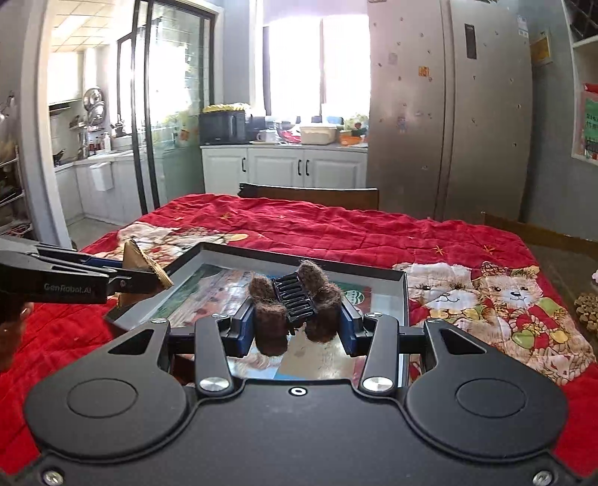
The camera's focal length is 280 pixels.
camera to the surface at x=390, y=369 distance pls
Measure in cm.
6 cm
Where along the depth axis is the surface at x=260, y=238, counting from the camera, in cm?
55 cm
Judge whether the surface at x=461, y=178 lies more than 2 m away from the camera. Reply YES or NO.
NO
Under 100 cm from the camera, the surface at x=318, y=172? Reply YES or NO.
NO
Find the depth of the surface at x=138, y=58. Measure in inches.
56 in
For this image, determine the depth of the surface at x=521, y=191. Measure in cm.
113 cm
